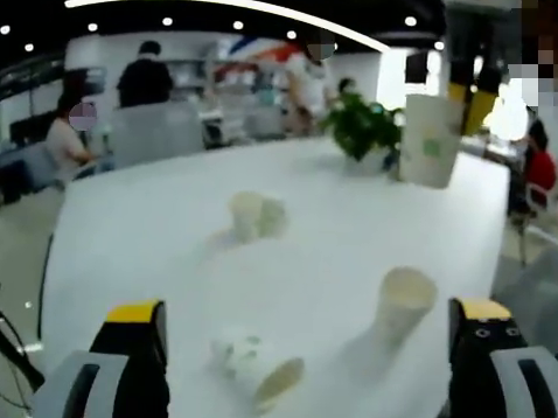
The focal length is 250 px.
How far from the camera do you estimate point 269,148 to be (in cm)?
123.8

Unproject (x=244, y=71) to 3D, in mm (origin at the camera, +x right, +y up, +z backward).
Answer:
(-844, 3106, -5043)

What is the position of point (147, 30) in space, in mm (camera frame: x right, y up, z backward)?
(-2707, 3421, -3462)

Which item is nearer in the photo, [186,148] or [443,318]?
[443,318]

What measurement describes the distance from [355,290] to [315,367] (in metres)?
0.16

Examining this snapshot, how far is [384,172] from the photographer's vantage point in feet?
3.10

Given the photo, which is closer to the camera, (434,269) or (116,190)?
(434,269)

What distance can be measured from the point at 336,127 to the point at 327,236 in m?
0.54

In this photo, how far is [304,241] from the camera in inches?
19.96

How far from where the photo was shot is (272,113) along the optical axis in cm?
285.5

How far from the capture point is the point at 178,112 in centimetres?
105.6

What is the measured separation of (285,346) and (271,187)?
0.54 metres

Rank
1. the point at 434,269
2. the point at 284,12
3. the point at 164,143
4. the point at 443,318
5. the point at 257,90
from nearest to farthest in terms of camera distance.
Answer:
1. the point at 443,318
2. the point at 434,269
3. the point at 164,143
4. the point at 284,12
5. the point at 257,90

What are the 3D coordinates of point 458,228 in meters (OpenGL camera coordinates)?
(0.480, -0.058, -0.545)

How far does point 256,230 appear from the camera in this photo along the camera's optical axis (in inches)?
19.71

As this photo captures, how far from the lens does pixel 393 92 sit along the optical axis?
16.505 feet

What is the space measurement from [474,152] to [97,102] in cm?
482.3

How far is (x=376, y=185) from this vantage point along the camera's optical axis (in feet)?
2.69

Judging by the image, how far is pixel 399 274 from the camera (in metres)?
0.27

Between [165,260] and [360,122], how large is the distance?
0.72 meters

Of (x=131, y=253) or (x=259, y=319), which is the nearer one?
(x=259, y=319)

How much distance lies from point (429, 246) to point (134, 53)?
17.663 feet

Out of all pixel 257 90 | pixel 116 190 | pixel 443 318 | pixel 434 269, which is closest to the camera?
pixel 443 318
